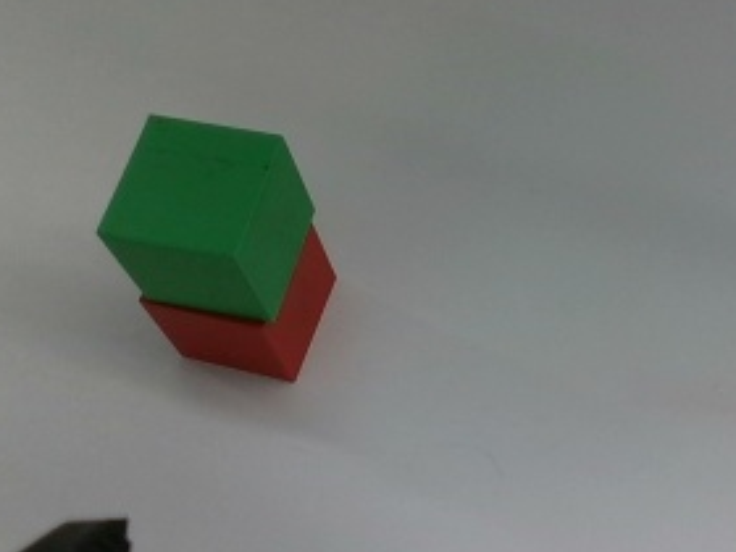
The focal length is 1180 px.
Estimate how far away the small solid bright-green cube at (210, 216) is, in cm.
42.1
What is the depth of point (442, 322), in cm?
47.8
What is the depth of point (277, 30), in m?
0.559
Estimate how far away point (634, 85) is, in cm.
52.9
